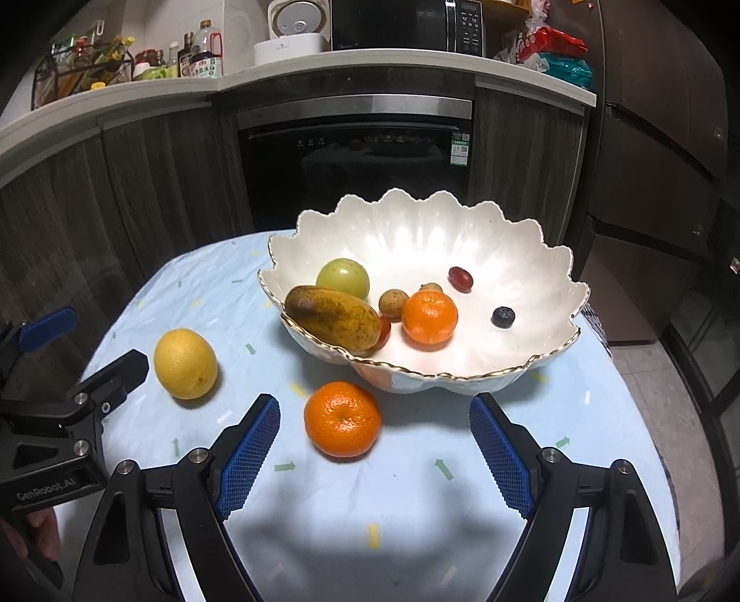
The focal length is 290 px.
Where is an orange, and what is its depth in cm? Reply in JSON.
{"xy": [342, 419], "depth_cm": 15.3}
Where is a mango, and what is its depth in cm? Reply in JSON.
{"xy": [335, 316], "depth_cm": 17.0}
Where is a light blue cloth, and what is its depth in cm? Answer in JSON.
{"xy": [381, 525], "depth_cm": 13.1}
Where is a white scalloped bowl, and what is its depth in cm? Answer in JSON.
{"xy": [407, 243], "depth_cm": 33.8}
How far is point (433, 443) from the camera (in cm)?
17.1
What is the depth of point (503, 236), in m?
0.297
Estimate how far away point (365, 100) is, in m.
0.515
